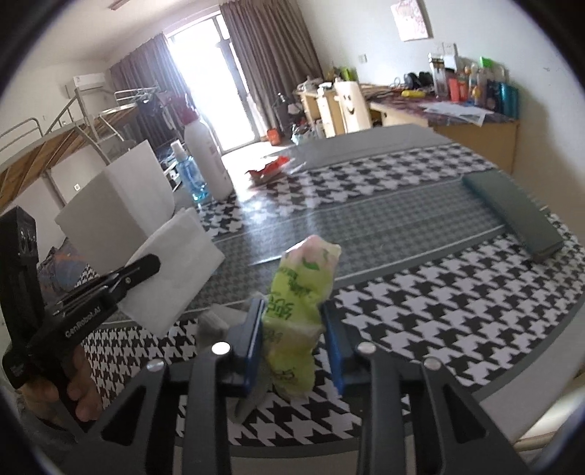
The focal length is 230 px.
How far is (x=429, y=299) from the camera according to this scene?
0.478 ft

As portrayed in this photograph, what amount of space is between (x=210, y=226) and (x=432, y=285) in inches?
11.50

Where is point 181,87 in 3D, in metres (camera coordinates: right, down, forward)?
(-1.785, -2.576, 2.557)

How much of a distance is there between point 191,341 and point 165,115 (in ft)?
11.846

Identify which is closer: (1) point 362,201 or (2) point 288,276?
(2) point 288,276

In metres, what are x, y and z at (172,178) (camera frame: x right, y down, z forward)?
(-1.725, -1.011, 2.770)

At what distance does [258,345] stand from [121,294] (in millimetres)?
122

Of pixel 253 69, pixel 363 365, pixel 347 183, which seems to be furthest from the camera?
pixel 253 69

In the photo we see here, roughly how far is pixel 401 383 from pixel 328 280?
6.3cm

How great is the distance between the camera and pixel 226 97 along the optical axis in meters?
2.980

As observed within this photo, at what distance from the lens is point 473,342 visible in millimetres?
108

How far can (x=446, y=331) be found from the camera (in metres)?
0.123

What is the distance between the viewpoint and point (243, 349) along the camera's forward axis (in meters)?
0.079

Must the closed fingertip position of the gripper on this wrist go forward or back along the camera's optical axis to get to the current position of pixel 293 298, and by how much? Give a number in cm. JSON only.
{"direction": "back", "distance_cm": 2.4}

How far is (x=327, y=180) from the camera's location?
0.317 metres

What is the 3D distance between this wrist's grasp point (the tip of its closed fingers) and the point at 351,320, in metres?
0.052

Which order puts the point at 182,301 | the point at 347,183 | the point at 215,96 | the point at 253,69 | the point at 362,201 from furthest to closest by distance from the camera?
the point at 215,96, the point at 253,69, the point at 347,183, the point at 362,201, the point at 182,301

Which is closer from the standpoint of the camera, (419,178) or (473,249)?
(473,249)

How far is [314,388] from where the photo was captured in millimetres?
125

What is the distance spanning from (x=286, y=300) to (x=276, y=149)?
3168mm

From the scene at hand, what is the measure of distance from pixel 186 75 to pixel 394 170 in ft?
13.252

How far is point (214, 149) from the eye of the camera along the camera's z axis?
326 millimetres

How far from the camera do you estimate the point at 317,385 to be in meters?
0.127

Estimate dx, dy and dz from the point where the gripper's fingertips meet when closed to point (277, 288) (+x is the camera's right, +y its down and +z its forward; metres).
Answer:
(-0.009, -0.018, -0.022)

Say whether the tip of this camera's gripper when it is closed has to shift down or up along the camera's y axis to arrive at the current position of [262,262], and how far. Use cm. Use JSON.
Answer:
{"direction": "up", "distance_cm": 2.2}

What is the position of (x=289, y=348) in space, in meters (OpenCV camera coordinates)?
(-0.002, 0.048, 0.100)
